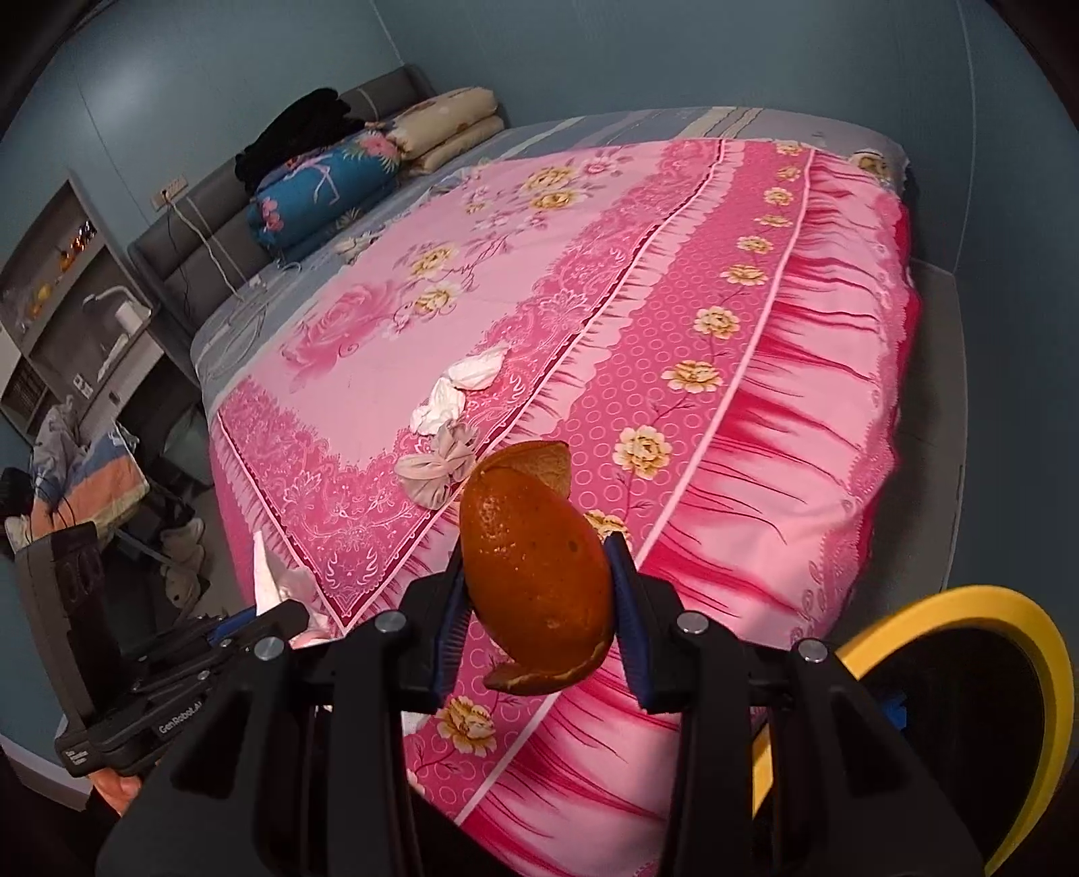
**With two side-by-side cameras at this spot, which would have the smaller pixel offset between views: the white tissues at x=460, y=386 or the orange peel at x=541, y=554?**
the white tissues

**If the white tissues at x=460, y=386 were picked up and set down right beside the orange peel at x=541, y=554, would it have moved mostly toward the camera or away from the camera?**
toward the camera

